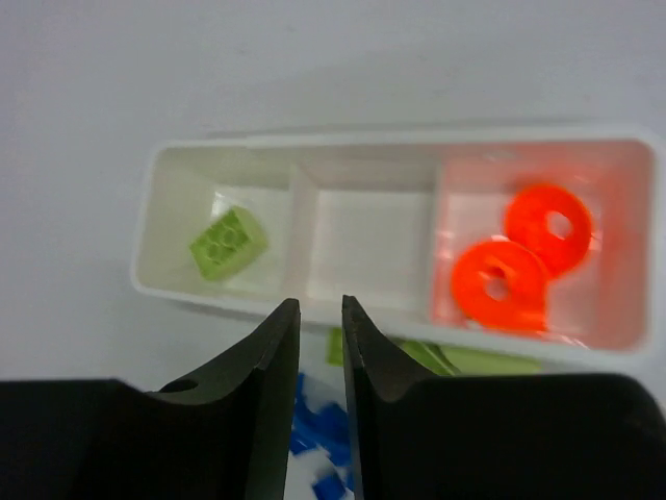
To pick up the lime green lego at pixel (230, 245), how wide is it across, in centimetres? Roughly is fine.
Approx. 4 cm.
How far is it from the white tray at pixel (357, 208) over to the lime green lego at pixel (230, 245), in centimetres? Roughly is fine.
Approx. 9 cm.
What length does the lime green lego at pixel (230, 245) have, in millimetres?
Approx. 53 mm.
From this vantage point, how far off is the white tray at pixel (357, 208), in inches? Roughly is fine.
Approx. 11 in.
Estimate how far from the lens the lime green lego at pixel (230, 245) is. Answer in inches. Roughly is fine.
Approx. 11 in.
